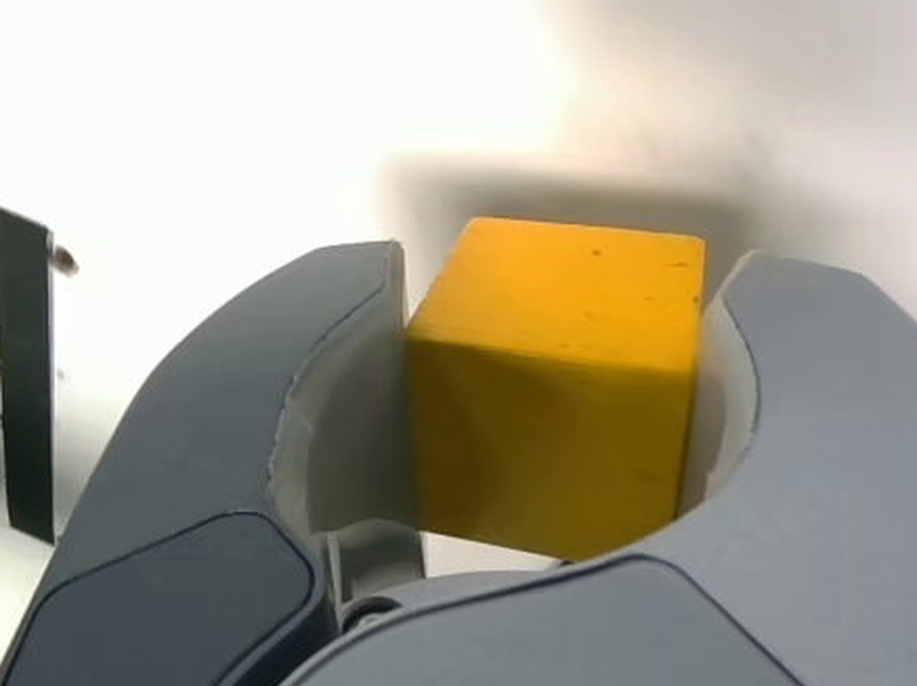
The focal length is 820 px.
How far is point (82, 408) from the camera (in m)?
0.27
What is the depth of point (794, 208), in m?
0.17
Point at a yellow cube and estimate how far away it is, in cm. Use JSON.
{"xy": [563, 387], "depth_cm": 10.6}
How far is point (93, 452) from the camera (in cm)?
28.1
